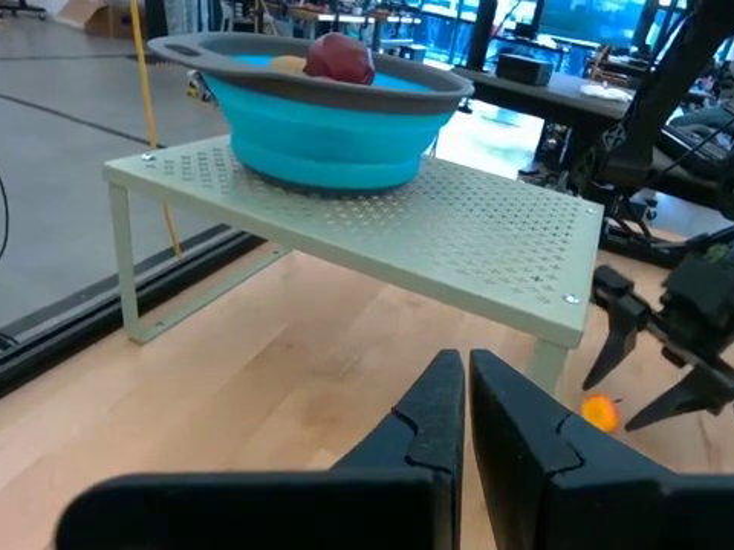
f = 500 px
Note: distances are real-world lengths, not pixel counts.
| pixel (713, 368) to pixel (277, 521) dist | 16.2 inches. |
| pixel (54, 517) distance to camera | 11.2 inches. |
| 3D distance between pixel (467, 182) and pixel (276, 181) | 6.2 inches. |
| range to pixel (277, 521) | 1.4 inches. |
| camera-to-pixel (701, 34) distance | 20.0 inches. |
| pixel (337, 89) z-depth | 10.9 inches. |
